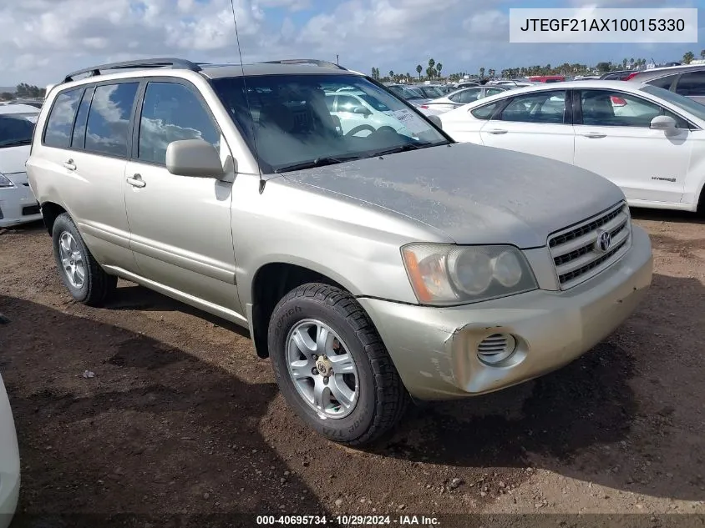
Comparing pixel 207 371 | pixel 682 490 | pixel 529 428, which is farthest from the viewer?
pixel 207 371

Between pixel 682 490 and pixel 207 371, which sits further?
pixel 207 371

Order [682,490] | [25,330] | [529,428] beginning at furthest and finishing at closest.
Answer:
[25,330], [529,428], [682,490]

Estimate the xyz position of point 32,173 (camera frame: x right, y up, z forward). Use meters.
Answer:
(-2.66, 0.75, 5.07)

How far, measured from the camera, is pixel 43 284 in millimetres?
5686

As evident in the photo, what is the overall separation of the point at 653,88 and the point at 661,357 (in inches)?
163

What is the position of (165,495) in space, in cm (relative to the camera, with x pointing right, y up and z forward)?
(-82, -102, 268)

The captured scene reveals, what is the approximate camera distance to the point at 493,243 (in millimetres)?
2479

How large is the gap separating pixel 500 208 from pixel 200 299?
74.7 inches

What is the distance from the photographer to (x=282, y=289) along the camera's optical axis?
10.6ft

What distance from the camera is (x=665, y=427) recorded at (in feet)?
9.64

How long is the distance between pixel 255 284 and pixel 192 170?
2.15 feet

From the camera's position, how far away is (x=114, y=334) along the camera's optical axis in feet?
14.6

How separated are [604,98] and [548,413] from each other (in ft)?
15.5

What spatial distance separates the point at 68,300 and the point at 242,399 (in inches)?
101

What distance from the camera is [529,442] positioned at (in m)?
2.90

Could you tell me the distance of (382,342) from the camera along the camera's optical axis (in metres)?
2.62

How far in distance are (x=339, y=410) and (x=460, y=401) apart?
28.4 inches

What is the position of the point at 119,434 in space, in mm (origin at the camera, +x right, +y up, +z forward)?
(-1202, -884, 3152)

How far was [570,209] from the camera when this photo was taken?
2.79 meters

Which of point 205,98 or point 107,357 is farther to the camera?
point 107,357

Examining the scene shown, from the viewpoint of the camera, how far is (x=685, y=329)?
3927 millimetres
